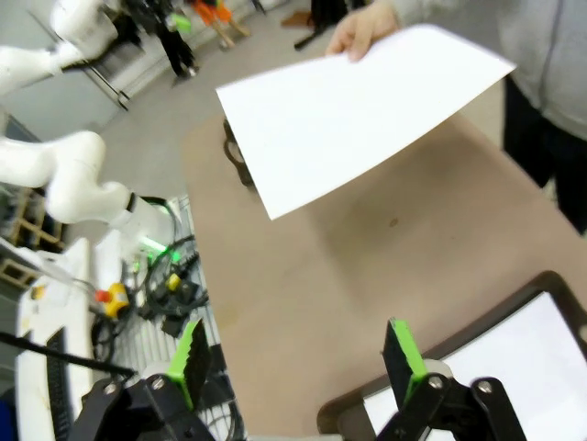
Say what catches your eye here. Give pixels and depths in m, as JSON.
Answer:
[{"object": "white sheet", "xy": [500, 367], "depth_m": 0.348}]

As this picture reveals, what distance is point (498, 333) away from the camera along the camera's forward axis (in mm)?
369

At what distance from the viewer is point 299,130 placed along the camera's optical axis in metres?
0.323

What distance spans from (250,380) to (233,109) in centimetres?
40.2

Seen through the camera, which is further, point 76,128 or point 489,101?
point 76,128

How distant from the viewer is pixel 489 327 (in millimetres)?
377

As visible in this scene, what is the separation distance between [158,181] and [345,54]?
2.357 m

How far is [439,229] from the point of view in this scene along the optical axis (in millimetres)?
482

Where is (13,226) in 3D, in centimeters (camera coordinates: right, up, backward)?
(-258.0, 4.2, -223.0)

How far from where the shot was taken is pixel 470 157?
1.680 ft

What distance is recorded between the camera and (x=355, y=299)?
48.8 centimetres

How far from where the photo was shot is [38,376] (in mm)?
833

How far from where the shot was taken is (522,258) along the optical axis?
402mm

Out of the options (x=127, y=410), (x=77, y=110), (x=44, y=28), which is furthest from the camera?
(x=77, y=110)

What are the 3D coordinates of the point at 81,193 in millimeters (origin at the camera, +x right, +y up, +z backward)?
(-499, 87, -655)

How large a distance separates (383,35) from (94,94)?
14.358 ft

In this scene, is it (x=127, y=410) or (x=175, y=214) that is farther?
(x=175, y=214)

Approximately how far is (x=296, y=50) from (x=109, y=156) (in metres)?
2.268
